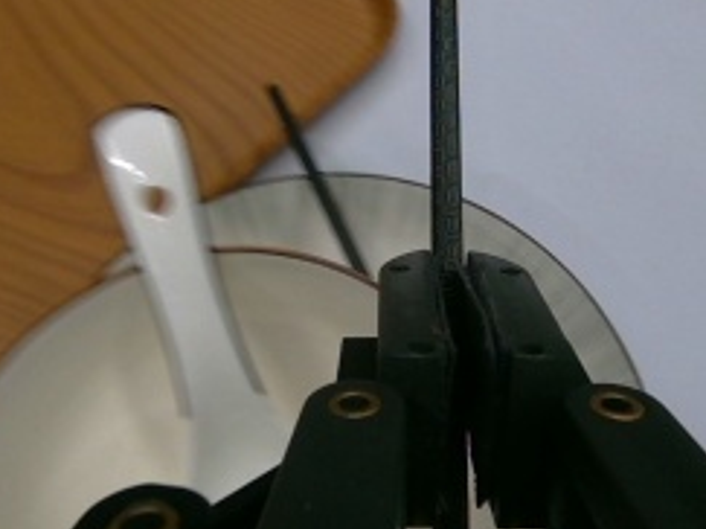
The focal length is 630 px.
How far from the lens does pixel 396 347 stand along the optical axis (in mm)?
78

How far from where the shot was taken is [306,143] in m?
0.238

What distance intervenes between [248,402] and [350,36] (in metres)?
0.167

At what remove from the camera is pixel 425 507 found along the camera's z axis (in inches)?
3.05

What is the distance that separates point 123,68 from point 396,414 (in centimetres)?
21.8

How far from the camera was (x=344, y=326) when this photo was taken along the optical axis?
0.156 m

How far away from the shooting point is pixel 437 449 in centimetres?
7.7

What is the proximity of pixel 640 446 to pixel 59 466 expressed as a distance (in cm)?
14.3

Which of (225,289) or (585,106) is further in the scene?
(585,106)

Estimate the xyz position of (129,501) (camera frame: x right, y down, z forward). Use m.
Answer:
(-0.022, 0.023, 0.062)

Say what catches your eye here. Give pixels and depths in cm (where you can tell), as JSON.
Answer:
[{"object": "thin black stick", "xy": [445, 77]}, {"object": "round white bowl", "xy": [71, 425], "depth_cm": 15.9}]

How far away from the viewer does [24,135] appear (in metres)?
0.232

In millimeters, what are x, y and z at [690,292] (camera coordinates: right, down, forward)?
(126, 10, 228)

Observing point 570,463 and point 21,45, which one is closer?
point 570,463

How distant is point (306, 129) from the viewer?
242 millimetres

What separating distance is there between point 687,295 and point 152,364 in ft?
0.614

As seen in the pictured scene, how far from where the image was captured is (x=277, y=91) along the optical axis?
0.721 feet
